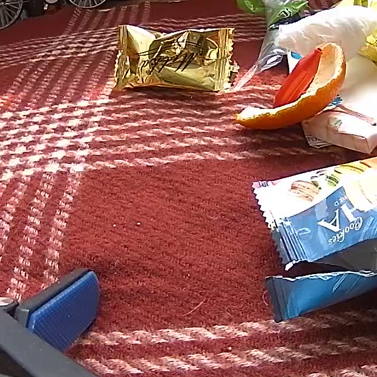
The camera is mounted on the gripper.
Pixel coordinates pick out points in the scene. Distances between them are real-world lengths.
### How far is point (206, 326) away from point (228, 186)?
70 mm or so.

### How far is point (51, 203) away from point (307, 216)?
111 mm or so.

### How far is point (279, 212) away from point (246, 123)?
70 mm or so.

